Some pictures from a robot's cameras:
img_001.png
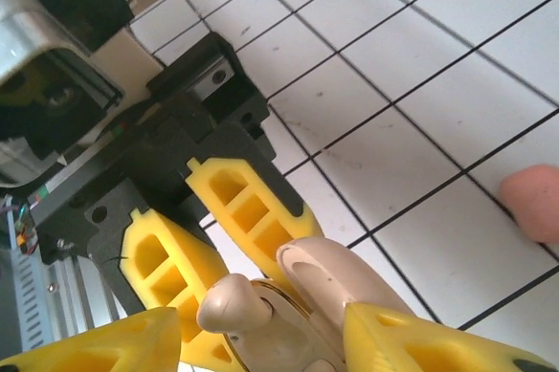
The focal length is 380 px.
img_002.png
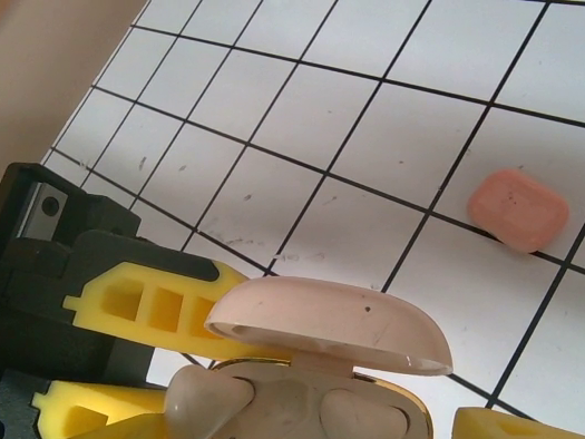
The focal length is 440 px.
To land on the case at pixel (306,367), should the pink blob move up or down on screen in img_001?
down
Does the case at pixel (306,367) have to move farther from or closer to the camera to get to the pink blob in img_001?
farther
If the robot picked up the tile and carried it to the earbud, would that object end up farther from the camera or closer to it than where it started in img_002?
closer
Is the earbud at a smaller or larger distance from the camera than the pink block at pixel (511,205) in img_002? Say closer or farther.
closer
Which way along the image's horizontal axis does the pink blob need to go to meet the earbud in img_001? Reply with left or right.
left
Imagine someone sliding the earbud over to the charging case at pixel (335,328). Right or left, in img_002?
right
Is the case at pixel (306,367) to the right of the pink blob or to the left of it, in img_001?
left
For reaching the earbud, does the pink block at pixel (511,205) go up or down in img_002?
down
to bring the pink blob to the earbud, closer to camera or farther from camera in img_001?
closer
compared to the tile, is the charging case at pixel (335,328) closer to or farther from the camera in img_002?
closer
